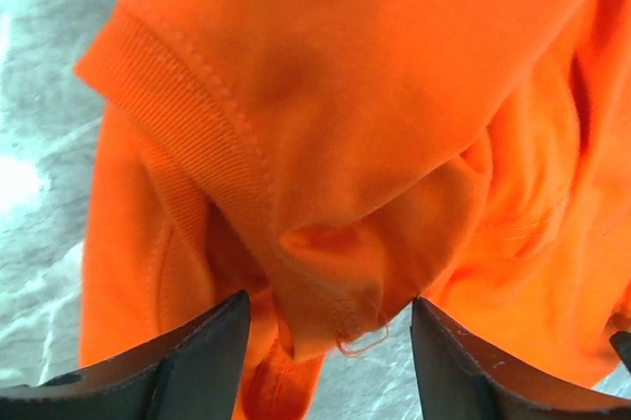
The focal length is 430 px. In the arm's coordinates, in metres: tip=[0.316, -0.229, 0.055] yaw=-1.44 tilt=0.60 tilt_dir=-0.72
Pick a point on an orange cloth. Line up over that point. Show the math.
Orange cloth: at (339, 154)
Spot straight below the gripper: (329, 304)
Offset right in the picture: about -0.008 m, ignoring height (the point only appears right of the landing spot because of the viewpoint)
Offset up in the picture: about 0.061 m
Picture right, in the arm's axes = (cos(yaw), sin(yaw)) = (cos(-1.44), sin(-1.44)) = (0.130, -0.991)
Picture up, in the arm's axes = (-sin(yaw), cos(yaw)) = (0.991, 0.130)
Move = offset right * picture right + offset up * picture up = -0.008 * (0.130, -0.991) + 0.061 * (0.991, 0.130) = (0.059, 0.016) m
Goal = tip + move = (0.316, -0.229) + (0.059, 0.016) = (0.375, -0.213) m
Length of the move = sqrt(0.059^2 + 0.016^2) = 0.061 m
Lined up before the move (within 0.02 m)? 0.061 >= 0.02, so no
